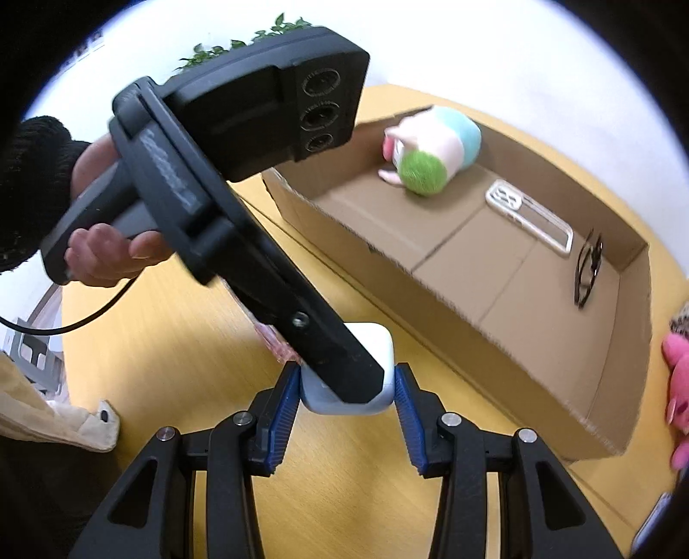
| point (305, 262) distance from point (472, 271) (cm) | 19.8 |
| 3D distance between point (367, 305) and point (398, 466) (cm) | 16.3 |
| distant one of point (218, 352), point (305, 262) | point (305, 262) |
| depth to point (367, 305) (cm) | 27.3 |
